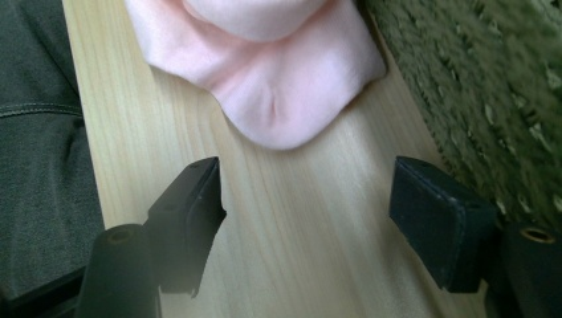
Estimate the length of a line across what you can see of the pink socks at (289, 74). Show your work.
Actual span ≈ 9.7 cm
Edge pixels: (174, 74), (383, 74)
Span in the image = 383 − 174 = 209 px
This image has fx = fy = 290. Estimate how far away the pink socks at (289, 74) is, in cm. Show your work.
Depth = focal length × actual span / span in the image = 290 × 9.7 / 209 = 13.5 cm
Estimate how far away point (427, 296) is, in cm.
11.6
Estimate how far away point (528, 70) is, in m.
0.065
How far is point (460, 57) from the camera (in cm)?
8.5
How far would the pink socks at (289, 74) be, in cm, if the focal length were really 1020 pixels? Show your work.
Depth = focal length × actual span / span in the image = 1020 × 9.7 / 209 = 47.3 cm
